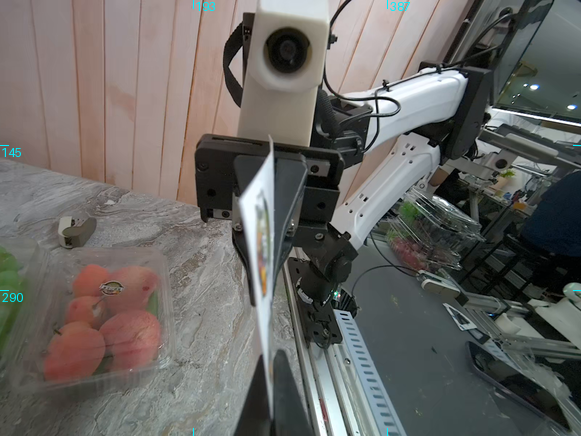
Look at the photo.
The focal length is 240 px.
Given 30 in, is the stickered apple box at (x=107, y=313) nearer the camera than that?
Yes.
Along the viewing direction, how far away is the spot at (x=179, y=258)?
Approximately 17.4 in.
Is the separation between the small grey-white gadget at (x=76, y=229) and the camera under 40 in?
Yes.
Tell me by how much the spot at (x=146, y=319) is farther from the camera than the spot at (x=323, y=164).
Approximately 4.3 in.
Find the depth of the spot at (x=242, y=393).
Approximately 11.8 in.
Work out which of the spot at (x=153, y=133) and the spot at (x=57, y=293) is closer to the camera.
The spot at (x=57, y=293).
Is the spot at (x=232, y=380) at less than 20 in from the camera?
Yes.
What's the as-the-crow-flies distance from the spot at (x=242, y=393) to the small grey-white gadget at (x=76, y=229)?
Approximately 13.9 in.
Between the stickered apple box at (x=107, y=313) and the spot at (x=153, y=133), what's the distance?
Approximately 17.5 in.
